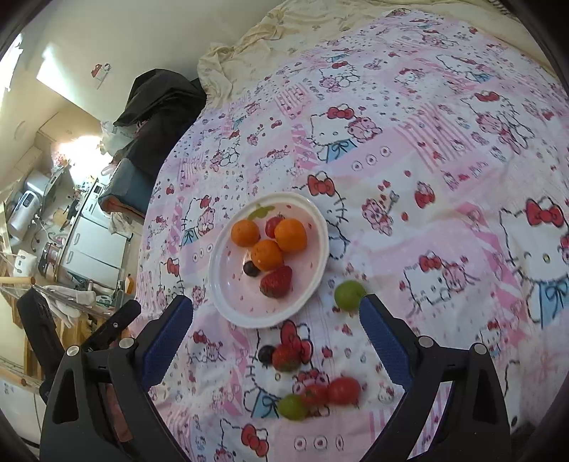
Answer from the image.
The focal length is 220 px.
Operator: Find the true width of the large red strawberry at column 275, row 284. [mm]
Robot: 36 mm
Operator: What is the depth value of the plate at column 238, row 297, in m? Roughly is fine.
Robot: 0.31 m
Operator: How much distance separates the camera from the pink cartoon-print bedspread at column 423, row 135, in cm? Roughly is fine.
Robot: 21 cm
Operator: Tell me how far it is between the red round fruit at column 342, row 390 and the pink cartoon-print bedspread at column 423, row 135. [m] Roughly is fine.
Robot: 0.30 m
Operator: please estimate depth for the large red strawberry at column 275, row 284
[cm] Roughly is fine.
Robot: 26 cm
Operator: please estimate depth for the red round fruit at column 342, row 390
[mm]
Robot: 155 mm
